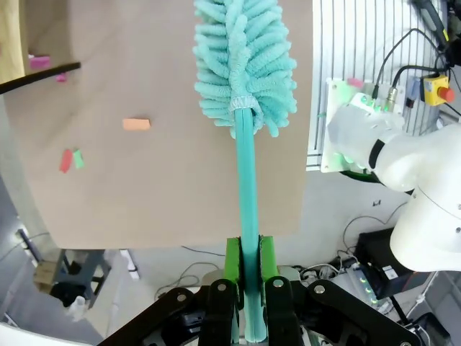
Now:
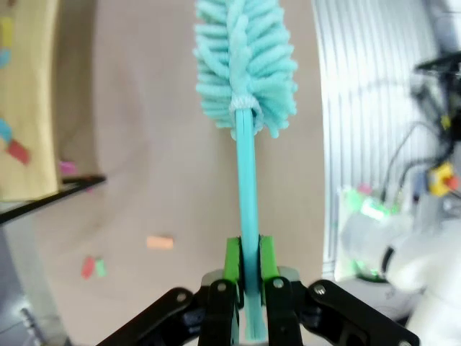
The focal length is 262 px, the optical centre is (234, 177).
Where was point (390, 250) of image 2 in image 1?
[380, 144]
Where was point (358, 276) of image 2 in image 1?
[345, 172]
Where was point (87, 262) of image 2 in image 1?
[65, 156]
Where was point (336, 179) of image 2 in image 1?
[325, 68]
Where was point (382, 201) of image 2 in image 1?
[373, 98]
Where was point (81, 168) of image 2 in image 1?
[55, 59]
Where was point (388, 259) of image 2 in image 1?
[378, 154]
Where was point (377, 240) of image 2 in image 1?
[367, 134]
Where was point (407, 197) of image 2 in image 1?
[400, 98]
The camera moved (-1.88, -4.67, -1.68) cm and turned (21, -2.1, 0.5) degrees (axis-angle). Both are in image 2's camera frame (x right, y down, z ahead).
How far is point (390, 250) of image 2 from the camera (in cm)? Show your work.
Match in image 1: (380, 144)
Lens distortion: too large to triangulate
Depth ≈ 43.8 cm
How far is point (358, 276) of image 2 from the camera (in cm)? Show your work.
Match in image 1: (345, 172)
Lens distortion: too large to triangulate
Depth ≈ 63.6 cm
